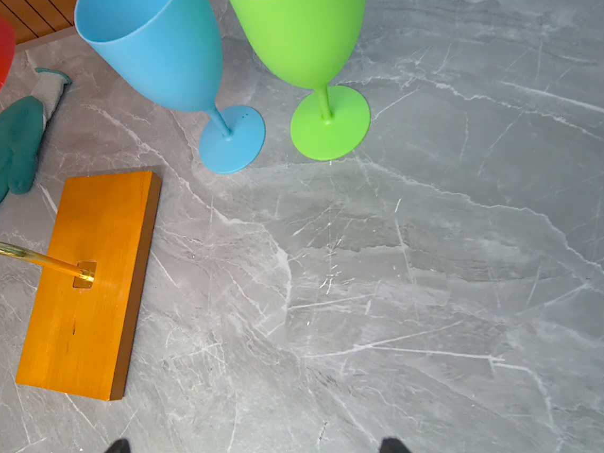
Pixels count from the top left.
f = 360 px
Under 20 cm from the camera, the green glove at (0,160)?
nope
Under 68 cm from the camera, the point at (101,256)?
yep
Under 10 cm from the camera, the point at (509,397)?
nope
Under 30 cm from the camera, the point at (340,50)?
yep
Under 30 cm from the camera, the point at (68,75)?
nope
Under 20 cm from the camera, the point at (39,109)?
nope
